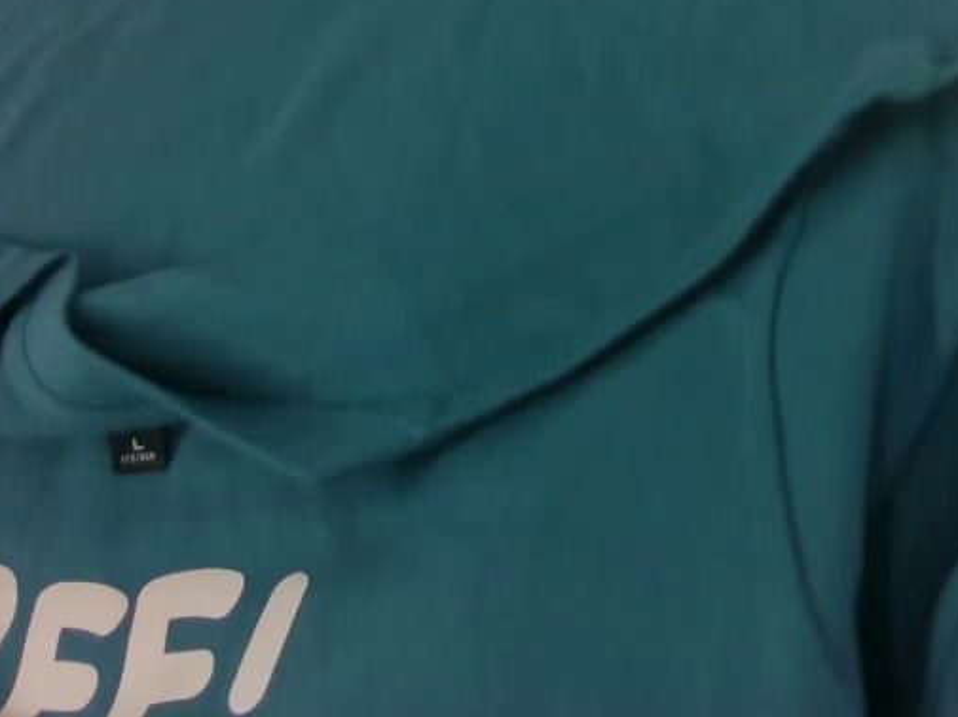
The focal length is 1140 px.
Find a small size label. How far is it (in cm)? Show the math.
Position in the image: (137, 452)
Opposite edges: (112, 455), (173, 447)
Apparent span = √((173 - 112)² + (455 - 447)²) = 62 px
Actual span ≈ 1.9 cm
Depth = focal length · actual span / apparent span = 1140 · 1.9 / 62 = 34.9 cm
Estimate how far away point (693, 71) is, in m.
0.327
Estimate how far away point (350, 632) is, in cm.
28.0
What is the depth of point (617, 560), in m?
0.258
